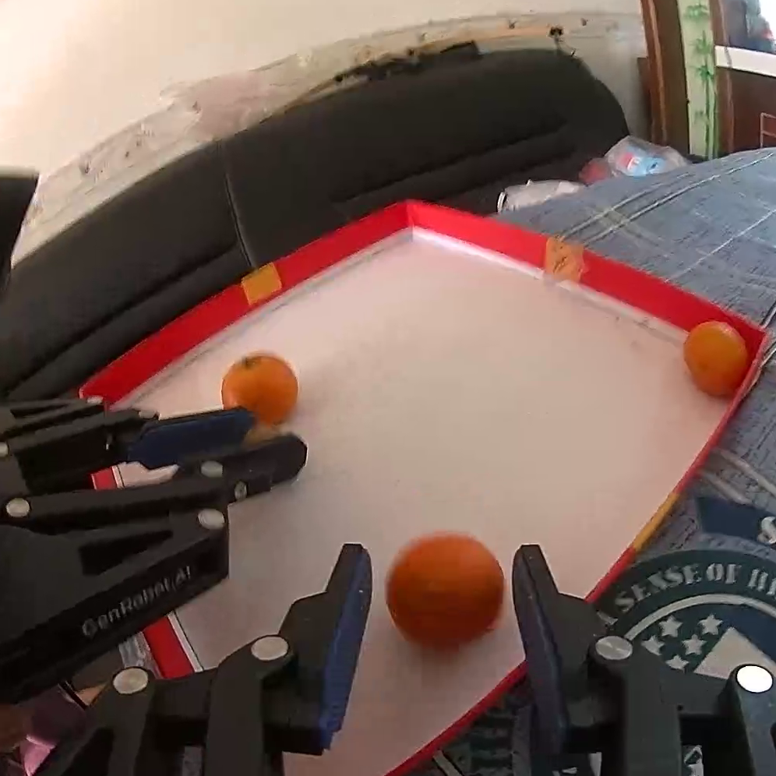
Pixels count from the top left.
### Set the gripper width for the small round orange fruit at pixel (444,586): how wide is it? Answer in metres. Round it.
Close to 0.03 m.

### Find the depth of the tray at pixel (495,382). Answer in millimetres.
213 mm.

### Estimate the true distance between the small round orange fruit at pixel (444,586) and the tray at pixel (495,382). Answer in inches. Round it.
Roughly 4 in.

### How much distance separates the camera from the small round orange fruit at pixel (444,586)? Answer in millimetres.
The depth is 121 mm.

